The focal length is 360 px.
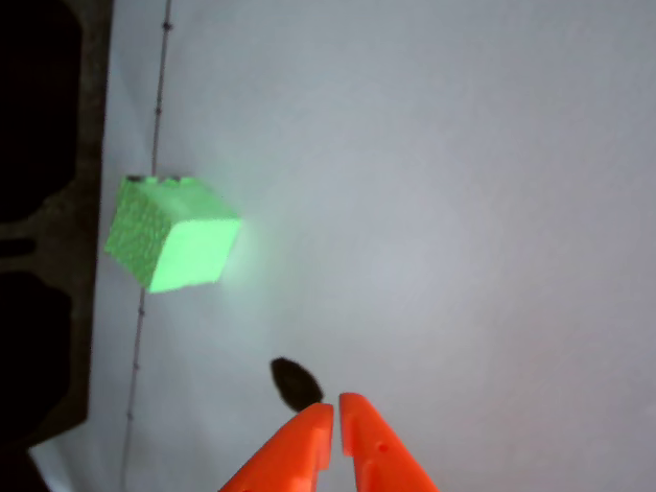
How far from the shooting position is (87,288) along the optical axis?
0.190 metres

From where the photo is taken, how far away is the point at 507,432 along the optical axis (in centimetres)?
9.6

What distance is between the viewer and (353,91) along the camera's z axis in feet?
0.355

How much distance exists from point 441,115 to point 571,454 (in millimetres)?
92

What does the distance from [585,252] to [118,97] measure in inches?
7.36

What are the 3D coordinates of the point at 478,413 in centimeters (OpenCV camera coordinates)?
(4.1, 4.6, 9.9)

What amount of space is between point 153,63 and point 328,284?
4.65 inches

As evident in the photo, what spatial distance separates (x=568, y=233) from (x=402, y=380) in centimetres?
6.1

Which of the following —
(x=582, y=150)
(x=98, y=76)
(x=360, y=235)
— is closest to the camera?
(x=582, y=150)

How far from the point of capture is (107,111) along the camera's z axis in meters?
0.170

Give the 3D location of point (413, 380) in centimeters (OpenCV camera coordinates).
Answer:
(2.6, 4.0, 10.9)

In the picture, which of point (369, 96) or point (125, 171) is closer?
point (369, 96)

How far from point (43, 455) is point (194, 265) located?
263 millimetres

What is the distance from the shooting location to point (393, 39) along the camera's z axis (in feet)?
0.330

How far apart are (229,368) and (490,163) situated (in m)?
0.123

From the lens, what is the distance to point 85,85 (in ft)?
0.526

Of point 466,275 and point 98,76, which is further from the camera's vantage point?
point 98,76

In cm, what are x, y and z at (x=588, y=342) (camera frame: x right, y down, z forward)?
(6.1, 2.2, 8.4)

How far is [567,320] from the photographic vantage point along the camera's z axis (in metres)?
0.086

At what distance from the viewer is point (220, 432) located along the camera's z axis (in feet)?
0.516

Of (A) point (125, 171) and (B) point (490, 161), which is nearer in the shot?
(B) point (490, 161)

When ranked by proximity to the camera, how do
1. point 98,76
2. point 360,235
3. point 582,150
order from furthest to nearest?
point 98,76 → point 360,235 → point 582,150

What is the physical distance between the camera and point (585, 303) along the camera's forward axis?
0.275 ft
